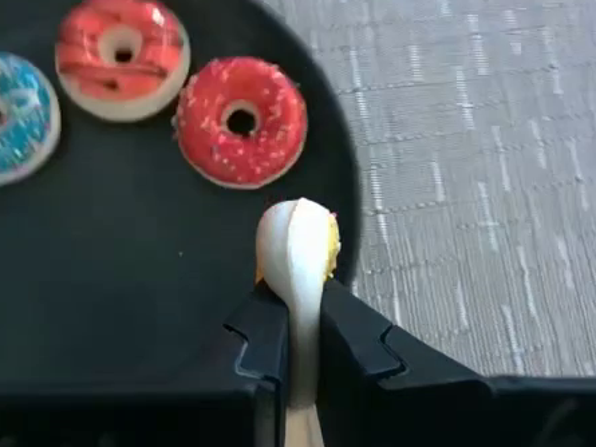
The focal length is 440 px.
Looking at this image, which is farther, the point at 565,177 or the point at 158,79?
the point at 565,177

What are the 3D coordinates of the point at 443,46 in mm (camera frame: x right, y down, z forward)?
(68, -83, 210)

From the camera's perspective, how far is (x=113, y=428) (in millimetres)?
33

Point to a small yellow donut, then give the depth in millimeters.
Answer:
(296, 253), 93 millimeters

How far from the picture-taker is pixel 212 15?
0.175 m

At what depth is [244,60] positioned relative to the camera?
0.544 feet

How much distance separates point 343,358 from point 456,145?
0.158 metres

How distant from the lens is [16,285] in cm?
15.5

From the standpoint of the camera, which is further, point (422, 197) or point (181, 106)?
point (422, 197)

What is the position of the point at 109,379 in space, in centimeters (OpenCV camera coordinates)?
(-7.0, 5.8, 15.7)

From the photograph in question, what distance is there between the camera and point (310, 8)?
0.659 ft

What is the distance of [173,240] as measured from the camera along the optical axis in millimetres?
168

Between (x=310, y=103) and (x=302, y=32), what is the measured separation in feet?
0.150

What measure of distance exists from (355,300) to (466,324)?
0.125 m

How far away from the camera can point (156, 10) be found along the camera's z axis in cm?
16.4

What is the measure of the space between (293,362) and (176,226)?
100mm

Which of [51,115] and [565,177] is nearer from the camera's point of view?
[51,115]

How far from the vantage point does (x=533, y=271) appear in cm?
20.3
